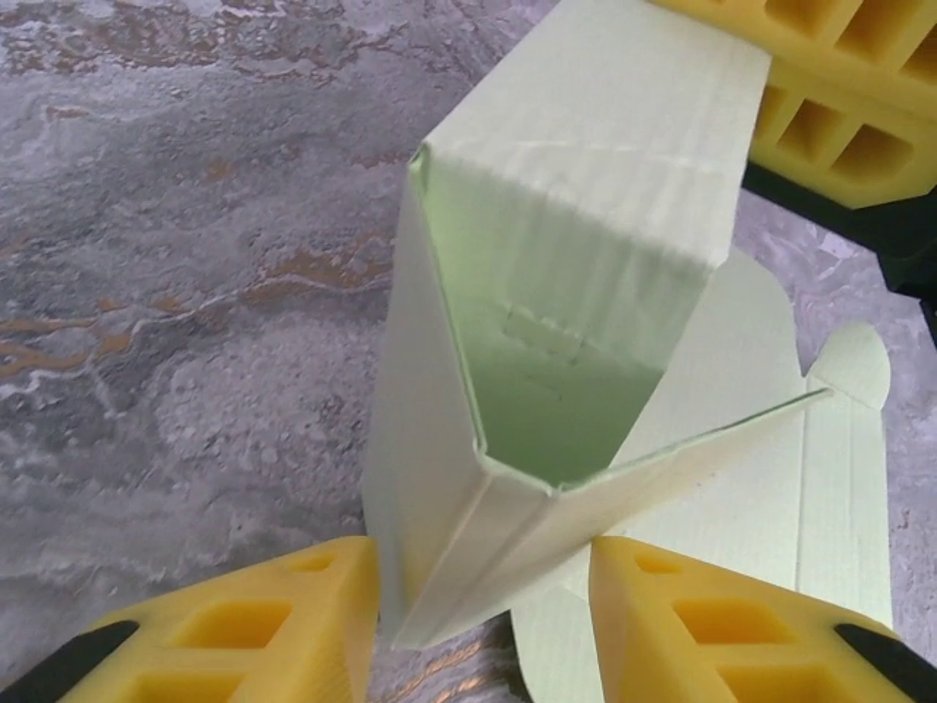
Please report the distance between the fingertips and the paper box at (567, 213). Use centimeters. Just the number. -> 5.8
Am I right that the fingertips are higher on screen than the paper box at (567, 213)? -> no
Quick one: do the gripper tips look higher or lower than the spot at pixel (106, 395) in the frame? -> lower
